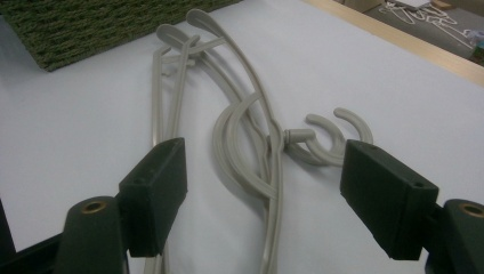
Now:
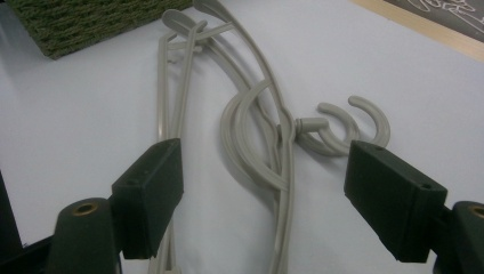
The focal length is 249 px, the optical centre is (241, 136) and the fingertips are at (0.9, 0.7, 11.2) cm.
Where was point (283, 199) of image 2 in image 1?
[272, 207]
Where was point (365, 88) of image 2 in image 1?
[350, 100]
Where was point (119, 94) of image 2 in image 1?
[114, 105]
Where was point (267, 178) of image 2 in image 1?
[257, 187]
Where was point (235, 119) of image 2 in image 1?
[227, 130]
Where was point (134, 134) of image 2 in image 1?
[128, 144]
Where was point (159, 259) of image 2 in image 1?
[153, 268]
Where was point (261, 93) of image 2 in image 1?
[252, 105]
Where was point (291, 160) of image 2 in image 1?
[280, 169]
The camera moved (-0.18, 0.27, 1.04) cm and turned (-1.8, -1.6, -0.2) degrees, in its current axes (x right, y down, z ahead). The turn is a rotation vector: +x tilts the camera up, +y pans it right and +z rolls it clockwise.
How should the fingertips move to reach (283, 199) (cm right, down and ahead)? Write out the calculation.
Same point in image 1: (272, 207)
Lens distortion: small
Without the rotation = (272, 207) rotated by (1.8, 1.6, 0.2) degrees = (279, 199)
Shift in x = 279 - 283 = -4 px, too small to triangulate
Estimated depth ~ 19.9 cm
Right of the camera = (x - centre x) * depth / focal length = (283 - 241) * 19.9 / 249 = 3.4 cm
Down from the camera = (y - centre y) * depth / focal length = (199 - 136) * 19.9 / 249 = 5.0 cm
Offset = (right, down, depth) - fingertips = (3.4, 5.0, 19.9) - (0.9, 0.7, 11.2) = (2.5, 4.3, 8.7) cm
Would the fingertips close on that exact spot? no
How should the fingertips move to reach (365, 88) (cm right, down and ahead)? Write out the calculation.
Same point in image 1: (350, 100)
Lens distortion: small
Without the rotation = (350, 100) rotated by (1.8, 1.6, 0.2) degrees = (359, 92)
Shift in x = 359 - 365 = -6 px, too small to triangulate
Estimated depth ~ 28.3 cm
Right of the camera = (x - centre x) * depth / focal length = (365 - 241) * 28.3 / 249 = 14.1 cm
Down from the camera = (y - centre y) * depth / focal length = (88 - 136) * 28.3 / 249 = -5.5 cm
Offset = (right, down, depth) - fingertips = (14.1, -5.5, 28.3) - (0.9, 0.7, 11.2) = (13.2, -6.2, 17.1) cm
Would the fingertips close on that exact spot? no
